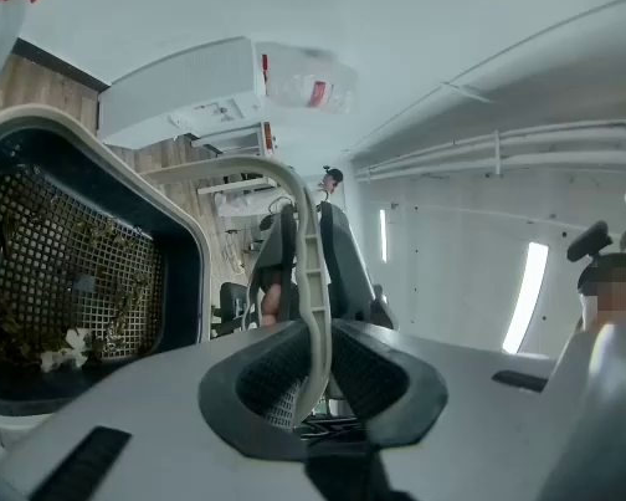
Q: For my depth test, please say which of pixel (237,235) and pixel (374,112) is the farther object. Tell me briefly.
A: Pixel (237,235) is the farther one.
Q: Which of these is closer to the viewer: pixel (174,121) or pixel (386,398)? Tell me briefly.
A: That would be pixel (386,398).
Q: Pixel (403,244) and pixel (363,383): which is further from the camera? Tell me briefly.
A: That would be pixel (403,244).
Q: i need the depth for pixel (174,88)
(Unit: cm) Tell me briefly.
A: Approximately 48.9 cm.
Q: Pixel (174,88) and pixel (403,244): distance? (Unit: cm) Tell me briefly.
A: It's about 408.5 cm.
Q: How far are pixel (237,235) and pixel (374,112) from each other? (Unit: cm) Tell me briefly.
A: My estimate is 232.6 cm.
